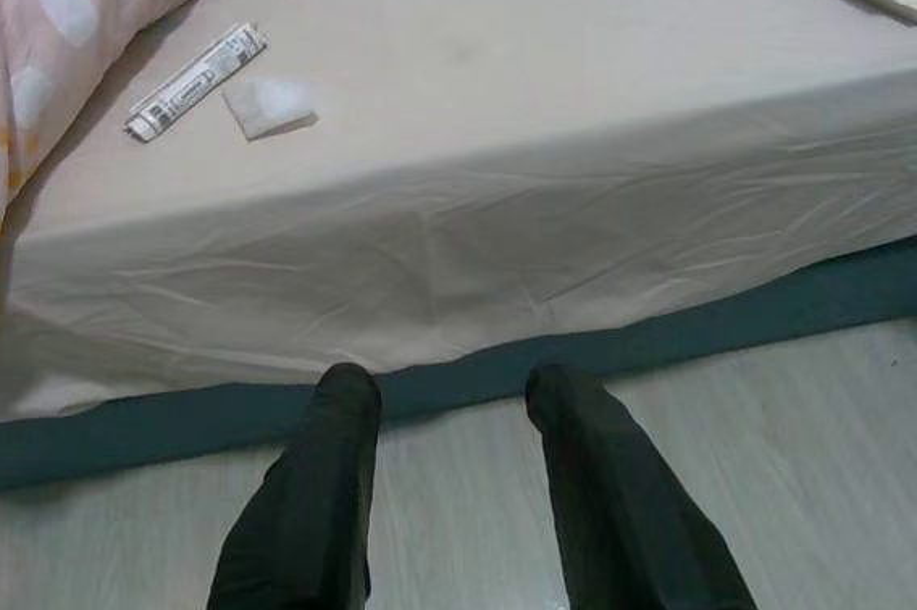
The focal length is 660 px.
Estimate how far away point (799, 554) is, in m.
0.67
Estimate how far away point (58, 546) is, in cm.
80.1
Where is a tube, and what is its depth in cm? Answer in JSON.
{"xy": [194, 81], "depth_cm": 54.4}
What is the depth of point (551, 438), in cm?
9.4
